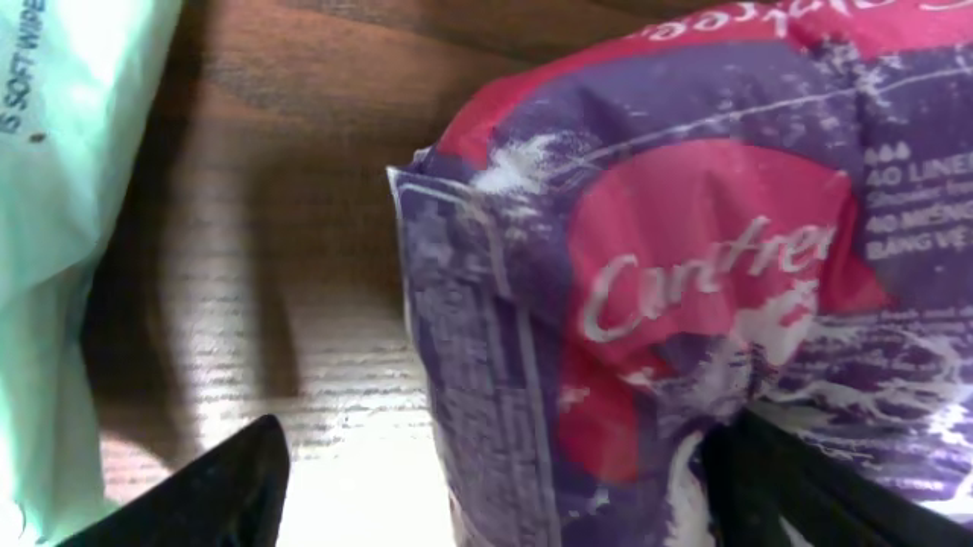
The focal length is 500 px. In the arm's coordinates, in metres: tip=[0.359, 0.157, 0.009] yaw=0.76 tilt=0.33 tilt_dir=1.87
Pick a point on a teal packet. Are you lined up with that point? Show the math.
Teal packet: pixel (82, 47)
Going straight down, the gripper lands at: (481, 452)
Gap right in the picture ≈ -0.059 m
Gap up in the picture ≈ 0.070 m
Picture right, in the arm's axes = (cos(yaw), sin(yaw)) = (cos(0.76), sin(0.76)) = (0.725, 0.689)
Picture up, in the arm's axes = (-sin(yaw), cos(yaw)) = (-0.689, 0.725)
Move = gap right × picture right + gap up × picture up = -0.059 × (0.725, 0.689) + 0.070 × (-0.689, 0.725) = (-0.091, 0.010) m
Goal = tip + move = (0.359, 0.157) + (-0.091, 0.010) = (0.268, 0.167) m
Length of the move = √((-0.091)² + 0.010²) = 0.092 m
Lined up (within 0.02 m)? 0.092 ≥ 0.02, so no
